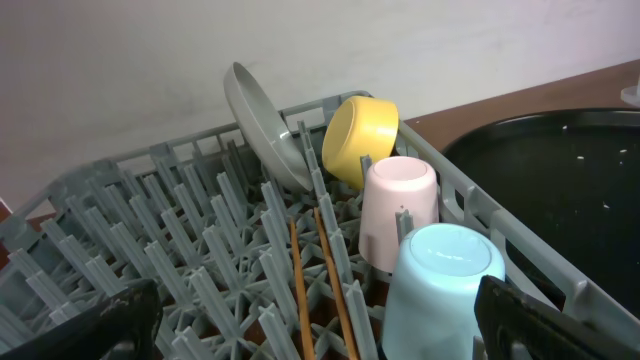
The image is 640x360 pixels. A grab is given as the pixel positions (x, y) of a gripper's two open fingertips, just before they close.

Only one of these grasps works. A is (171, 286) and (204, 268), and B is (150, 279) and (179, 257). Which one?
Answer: B

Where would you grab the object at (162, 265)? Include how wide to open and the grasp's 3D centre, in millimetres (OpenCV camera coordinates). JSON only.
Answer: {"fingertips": [[147, 267], [185, 269]], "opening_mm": 44, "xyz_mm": [-143, 81, 298]}

